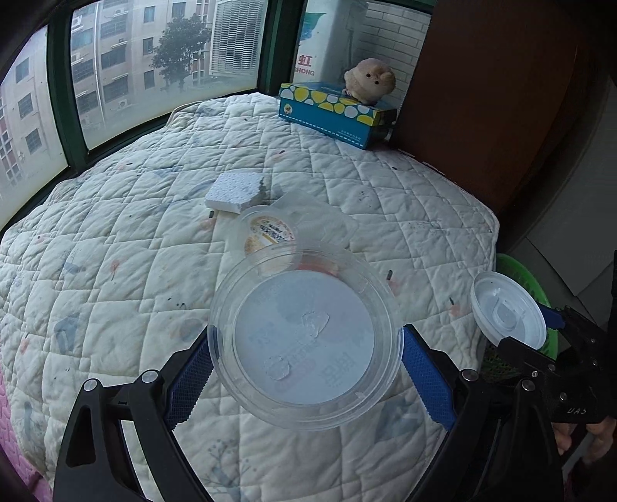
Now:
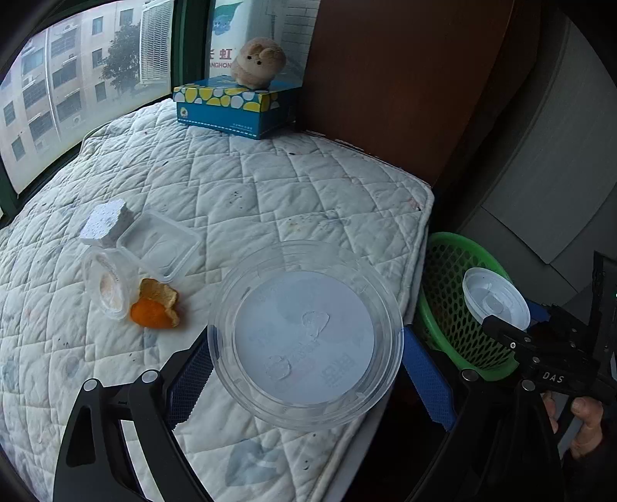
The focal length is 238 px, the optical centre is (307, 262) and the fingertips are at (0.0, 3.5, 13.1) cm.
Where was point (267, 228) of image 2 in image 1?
[394, 226]
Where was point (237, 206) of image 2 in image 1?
[366, 204]
